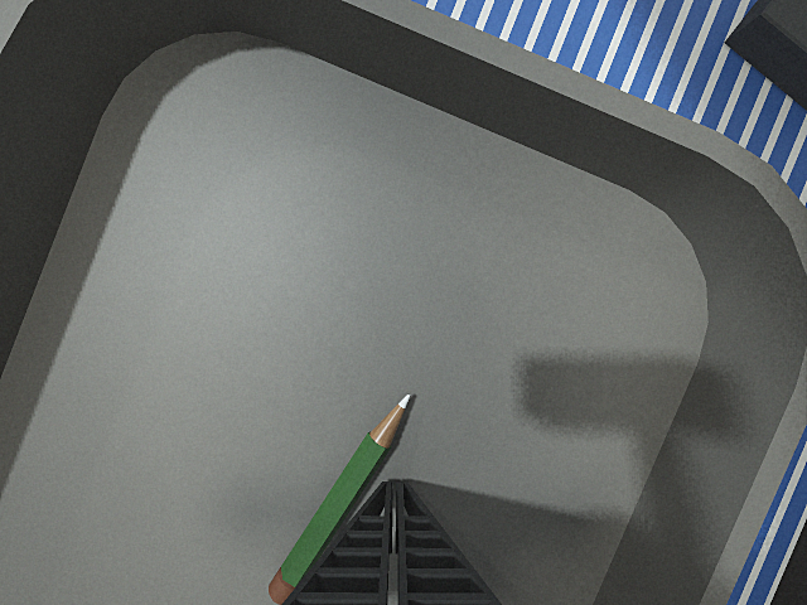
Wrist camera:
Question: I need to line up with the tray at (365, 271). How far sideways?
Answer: Left: 1.1 cm

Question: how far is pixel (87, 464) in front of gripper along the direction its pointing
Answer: 0.5 cm

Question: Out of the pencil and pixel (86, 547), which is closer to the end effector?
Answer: The pencil

